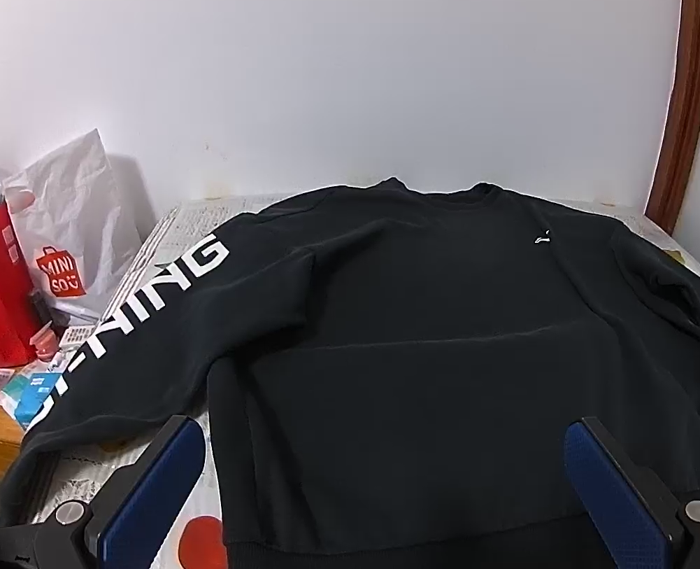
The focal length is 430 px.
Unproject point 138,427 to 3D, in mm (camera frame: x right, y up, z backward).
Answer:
(-171, -113, -301)

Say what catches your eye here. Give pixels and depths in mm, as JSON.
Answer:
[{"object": "white bag", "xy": [69, 237], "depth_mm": 563}, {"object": "black sweatshirt", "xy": [427, 370], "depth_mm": 340}]

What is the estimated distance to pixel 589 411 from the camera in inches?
11.69

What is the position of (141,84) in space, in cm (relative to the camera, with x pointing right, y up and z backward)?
(-33.2, 31.1, -56.6)

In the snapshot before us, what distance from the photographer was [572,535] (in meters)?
0.222

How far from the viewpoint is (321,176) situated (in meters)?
0.674

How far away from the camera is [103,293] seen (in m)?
0.623

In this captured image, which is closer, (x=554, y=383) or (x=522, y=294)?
(x=554, y=383)

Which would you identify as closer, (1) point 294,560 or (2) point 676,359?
(1) point 294,560

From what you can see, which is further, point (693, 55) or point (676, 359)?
point (693, 55)

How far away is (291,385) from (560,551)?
23.5 centimetres

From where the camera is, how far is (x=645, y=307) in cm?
40.8

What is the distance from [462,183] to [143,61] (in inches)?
21.99

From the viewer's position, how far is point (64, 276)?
0.596 metres

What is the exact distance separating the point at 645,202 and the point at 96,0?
1.059 m

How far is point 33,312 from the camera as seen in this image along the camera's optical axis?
0.595m

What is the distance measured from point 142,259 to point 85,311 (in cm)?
21.4

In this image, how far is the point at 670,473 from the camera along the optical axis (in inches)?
9.44
